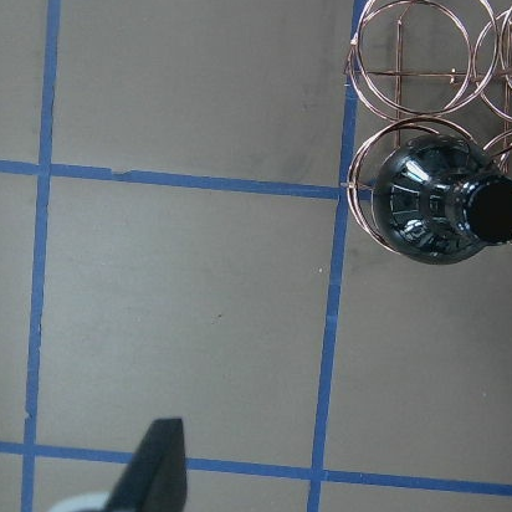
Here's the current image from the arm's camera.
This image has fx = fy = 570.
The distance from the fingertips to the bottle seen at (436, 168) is 166 millimeters.
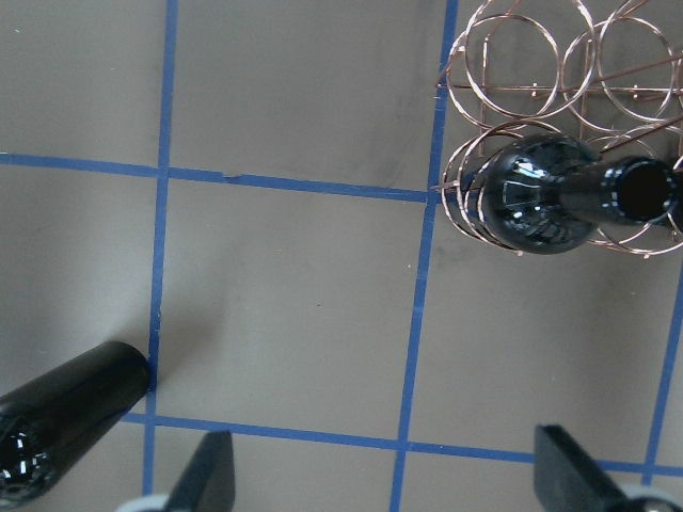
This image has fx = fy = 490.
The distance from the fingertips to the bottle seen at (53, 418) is 277 millimeters.
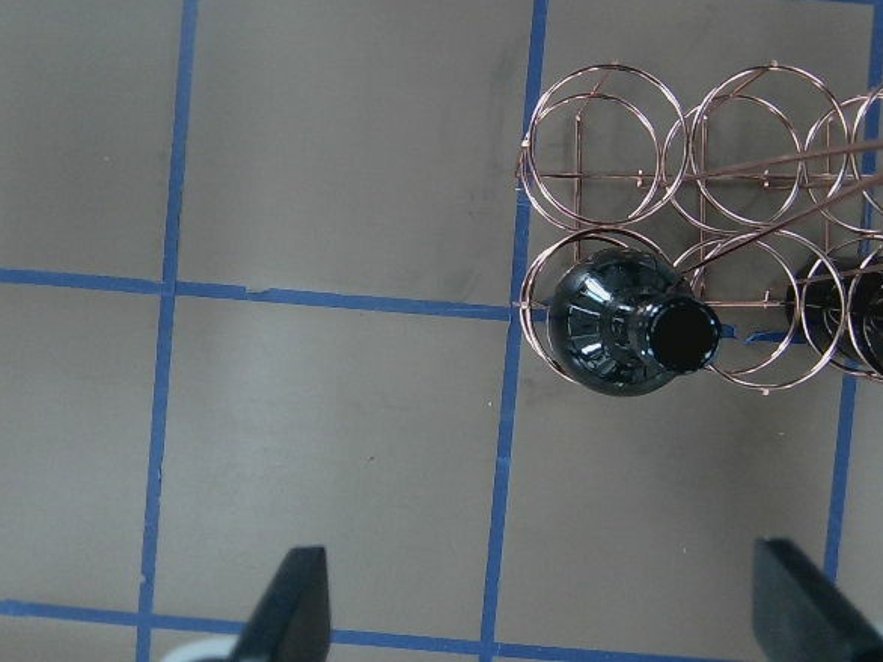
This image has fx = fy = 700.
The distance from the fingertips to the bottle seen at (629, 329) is 125 millimeters.
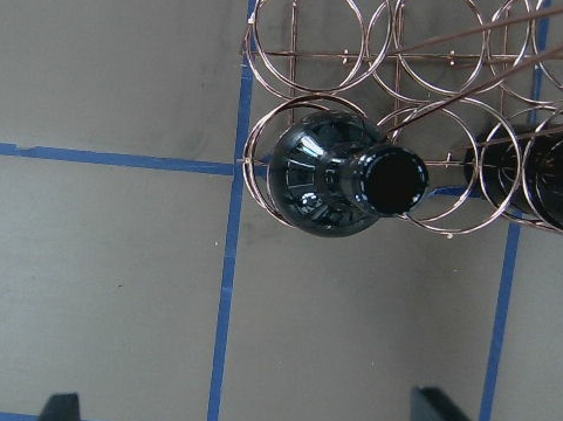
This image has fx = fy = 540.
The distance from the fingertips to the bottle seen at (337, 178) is 128 millimeters.
